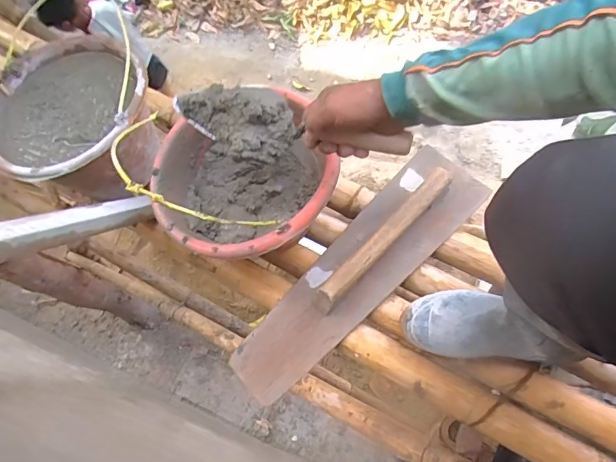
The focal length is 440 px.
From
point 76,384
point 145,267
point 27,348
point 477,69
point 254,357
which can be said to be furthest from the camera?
point 27,348

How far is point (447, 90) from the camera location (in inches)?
16.97

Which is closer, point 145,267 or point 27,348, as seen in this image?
point 145,267

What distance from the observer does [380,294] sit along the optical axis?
2.491ft

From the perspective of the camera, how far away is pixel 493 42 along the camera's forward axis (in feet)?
1.325

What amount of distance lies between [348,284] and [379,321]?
0.316ft

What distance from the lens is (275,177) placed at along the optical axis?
76.0cm

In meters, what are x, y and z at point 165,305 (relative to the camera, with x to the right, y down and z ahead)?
(-0.529, 0.276, 1.623)

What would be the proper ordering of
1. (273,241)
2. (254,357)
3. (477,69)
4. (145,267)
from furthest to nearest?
(145,267)
(254,357)
(273,241)
(477,69)

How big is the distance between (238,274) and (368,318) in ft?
0.822

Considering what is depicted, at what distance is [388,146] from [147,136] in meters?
0.522

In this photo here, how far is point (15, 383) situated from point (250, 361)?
142.8 cm

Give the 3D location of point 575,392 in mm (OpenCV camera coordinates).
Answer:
(417, 251, 682)

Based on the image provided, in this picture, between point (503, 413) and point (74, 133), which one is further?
point (74, 133)

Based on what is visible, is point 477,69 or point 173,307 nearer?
point 477,69

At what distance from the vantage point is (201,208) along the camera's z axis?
0.736m

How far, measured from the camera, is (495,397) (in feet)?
2.275

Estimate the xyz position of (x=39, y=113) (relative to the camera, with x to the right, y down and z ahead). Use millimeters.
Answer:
(-475, -208, 775)

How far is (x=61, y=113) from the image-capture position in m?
0.773

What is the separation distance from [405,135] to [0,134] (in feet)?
2.225

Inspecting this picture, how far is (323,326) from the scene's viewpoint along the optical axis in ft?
2.426

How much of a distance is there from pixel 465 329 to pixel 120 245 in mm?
1167

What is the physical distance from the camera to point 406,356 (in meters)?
0.719
